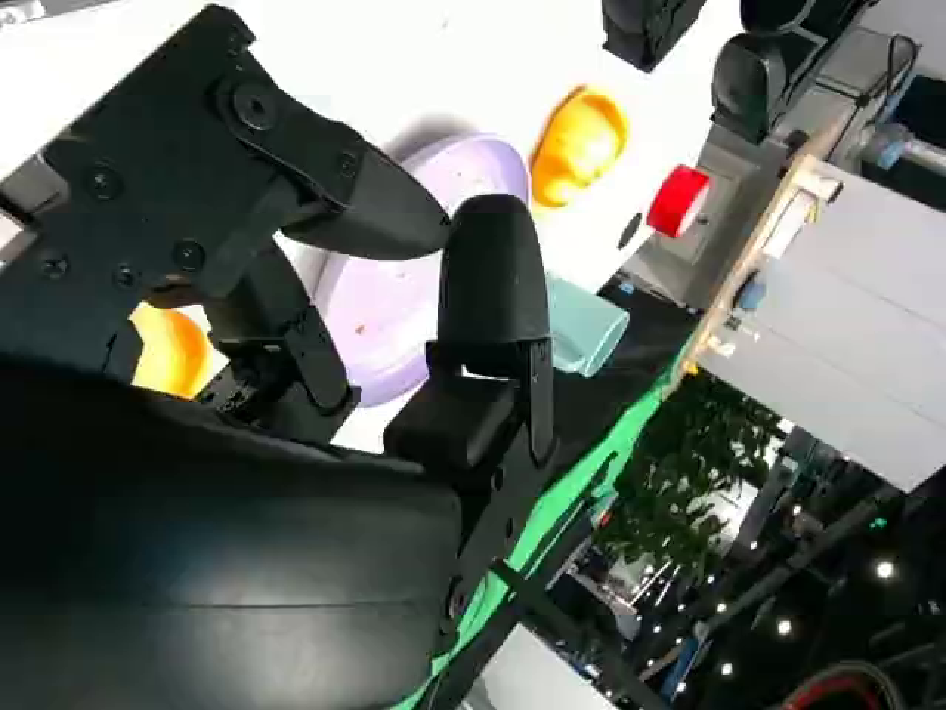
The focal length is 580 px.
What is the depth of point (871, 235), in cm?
194.9
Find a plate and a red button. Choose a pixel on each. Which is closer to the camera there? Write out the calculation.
Plate: at (488, 166), depth ≈ 36.9 cm
Red button: at (680, 200), depth ≈ 76.7 cm
Depths: 36.9 < 76.7
Closer to the camera: plate
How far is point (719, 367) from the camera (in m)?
2.499
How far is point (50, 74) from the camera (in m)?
0.165
